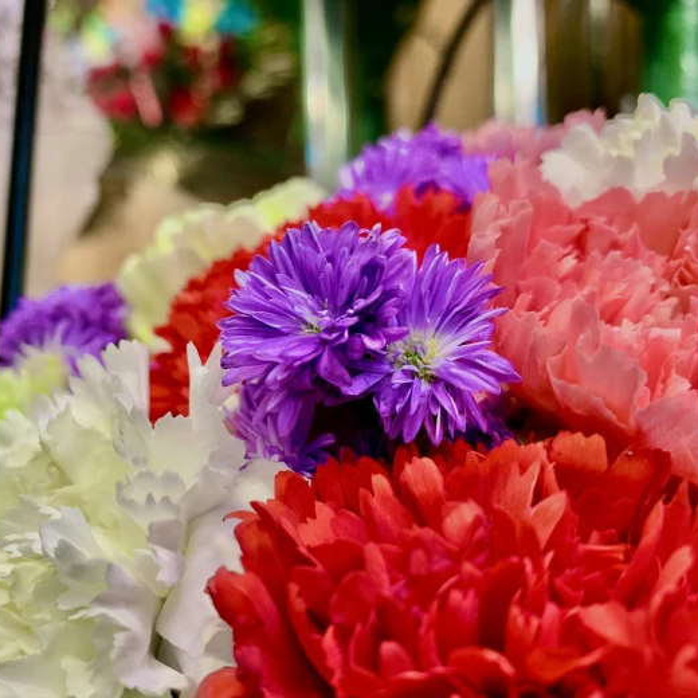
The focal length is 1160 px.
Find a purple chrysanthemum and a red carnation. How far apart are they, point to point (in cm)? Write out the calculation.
Purple chrysanthemum: pixel (316, 314), depth ≈ 21.2 cm
Red carnation: pixel (220, 278), depth ≈ 27.0 cm
Difference across the image ≈ 2.4 cm
Depth difference = 27.0 - 21.2 = 5.8 cm
Distance = √(difference across the image² + depth difference²) = √(2.4² + 5.8²) = 6.3 cm
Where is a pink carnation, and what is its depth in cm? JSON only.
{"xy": [525, 137], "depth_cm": 31.2}
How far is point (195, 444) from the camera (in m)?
0.218
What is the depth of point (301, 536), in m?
0.200
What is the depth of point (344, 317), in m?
0.211
